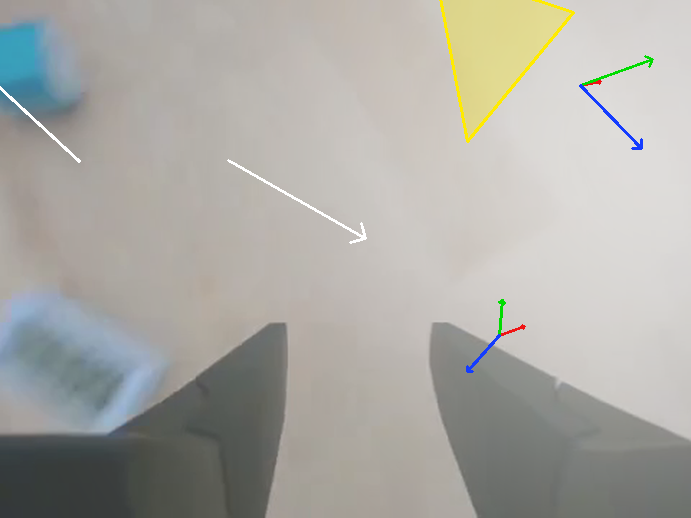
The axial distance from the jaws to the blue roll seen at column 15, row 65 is 3.8 inches.
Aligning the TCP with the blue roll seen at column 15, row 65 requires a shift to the left.
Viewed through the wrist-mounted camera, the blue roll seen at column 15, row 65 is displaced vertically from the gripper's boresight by 2.5 inches up.
